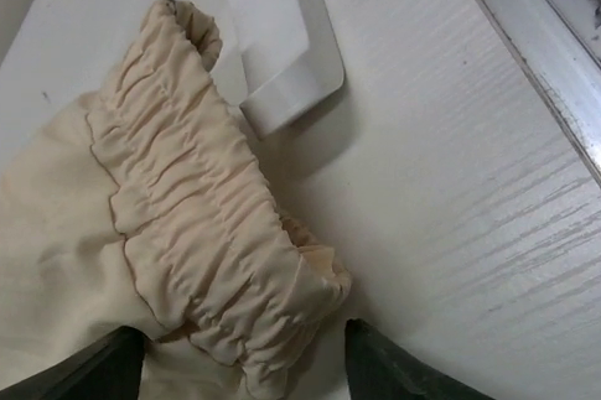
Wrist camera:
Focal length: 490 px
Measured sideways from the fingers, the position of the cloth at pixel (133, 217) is 3.3 cm to the left.
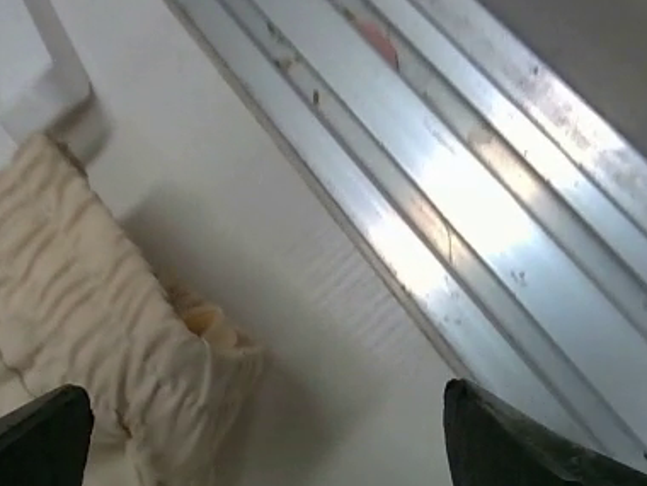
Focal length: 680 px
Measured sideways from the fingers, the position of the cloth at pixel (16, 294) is 7.2 cm to the left.
